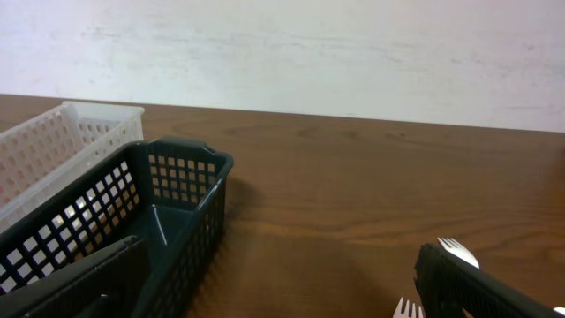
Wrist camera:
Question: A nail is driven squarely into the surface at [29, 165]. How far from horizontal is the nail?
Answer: 3°

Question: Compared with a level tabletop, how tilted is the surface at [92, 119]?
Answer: 84°

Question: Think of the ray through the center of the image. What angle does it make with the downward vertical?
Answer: 58°

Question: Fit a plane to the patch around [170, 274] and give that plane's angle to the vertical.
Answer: 8°

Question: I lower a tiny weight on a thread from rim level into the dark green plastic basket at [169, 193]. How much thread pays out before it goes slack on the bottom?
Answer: 8.2 cm

